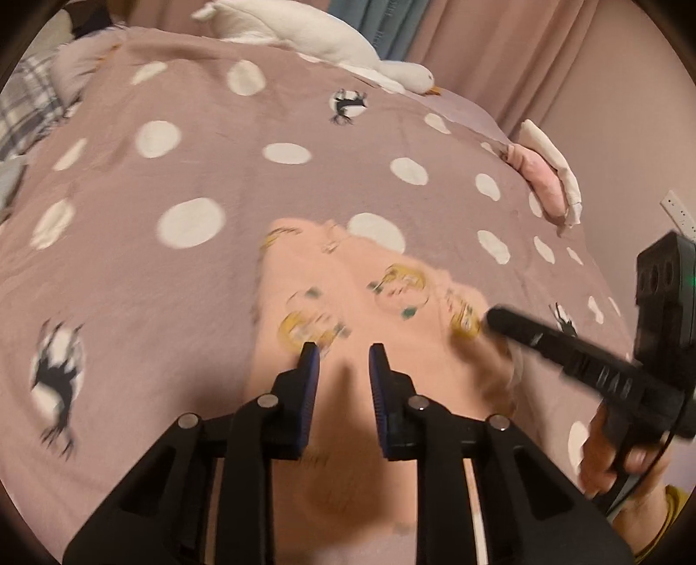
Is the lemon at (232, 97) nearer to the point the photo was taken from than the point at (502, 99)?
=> No lemon in view, so I can't say.
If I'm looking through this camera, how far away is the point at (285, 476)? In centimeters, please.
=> The camera sees the point at (285, 476) at a depth of 10cm.
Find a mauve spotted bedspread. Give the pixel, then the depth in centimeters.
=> (173, 173), 25cm
